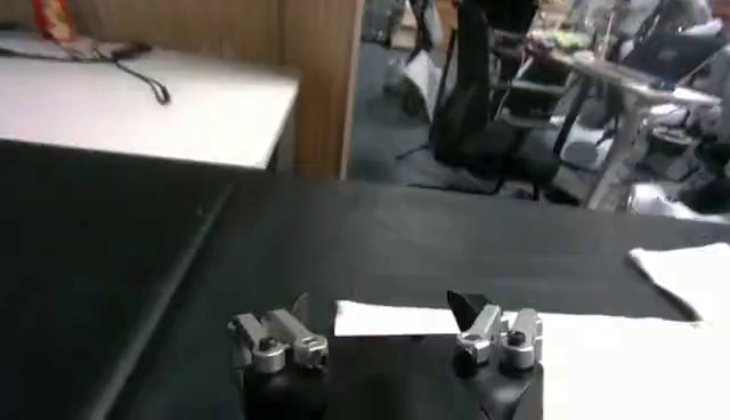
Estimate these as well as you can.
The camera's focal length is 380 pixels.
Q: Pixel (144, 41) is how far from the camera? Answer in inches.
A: 43.0
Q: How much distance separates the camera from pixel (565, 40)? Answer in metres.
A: 1.930
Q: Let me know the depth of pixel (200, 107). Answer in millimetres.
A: 706
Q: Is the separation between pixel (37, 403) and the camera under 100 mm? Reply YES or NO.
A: NO
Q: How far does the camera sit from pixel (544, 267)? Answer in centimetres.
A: 42.3
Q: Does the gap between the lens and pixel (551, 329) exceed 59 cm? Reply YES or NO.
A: NO
